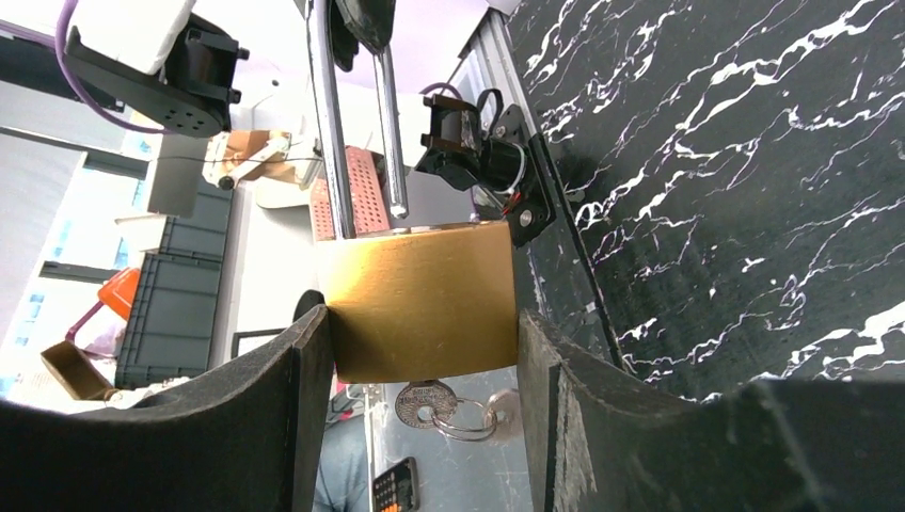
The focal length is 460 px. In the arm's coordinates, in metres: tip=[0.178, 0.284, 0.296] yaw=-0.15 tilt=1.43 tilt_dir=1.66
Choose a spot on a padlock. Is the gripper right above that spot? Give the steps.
Padlock: pixel (422, 304)
Where the gripper would land: (428, 315)
Offset right in the picture ≈ 0.012 m
Offset up in the picture ≈ -0.001 m
Picture right, in the arm's axes = (cos(yaw), sin(yaw)) = (cos(-0.15), sin(-0.15)) = (0.989, -0.149)
Picture up, in the arm's axes = (-sin(yaw), cos(yaw)) = (0.149, 0.989)
Move = offset right × picture right + offset up × picture up = 0.012 × (0.989, -0.149) + (-0.001) × (0.149, 0.989) = (0.012, -0.003) m
Goal = tip + move = (0.178, 0.284) + (0.012, -0.003) = (0.190, 0.281) m
Distance to move = √(0.012² + (-0.003)²) = 0.012 m
Lined up (within 0.02 m)? 0.012 < 0.02, so yes
